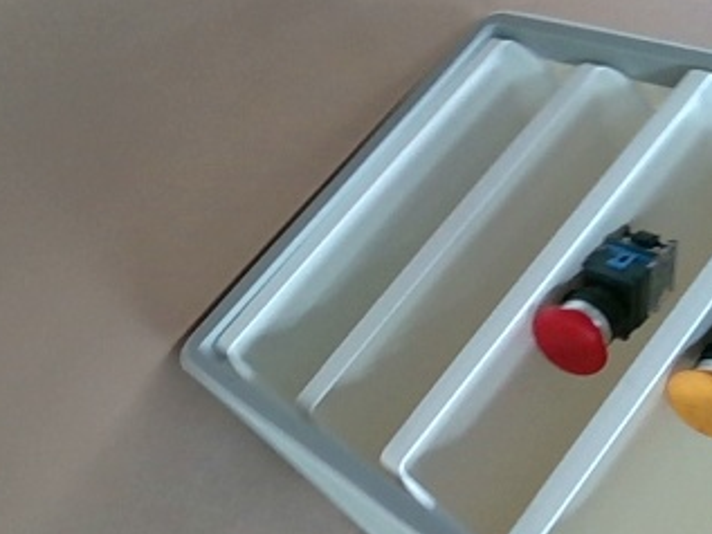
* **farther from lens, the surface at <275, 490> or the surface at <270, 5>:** the surface at <275, 490>
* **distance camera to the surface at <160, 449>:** 19.2 inches
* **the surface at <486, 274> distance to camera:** 18.0 inches
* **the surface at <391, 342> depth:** 17.2 inches
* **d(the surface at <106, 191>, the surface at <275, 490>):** 10.2 inches
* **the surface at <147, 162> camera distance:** 16.3 inches
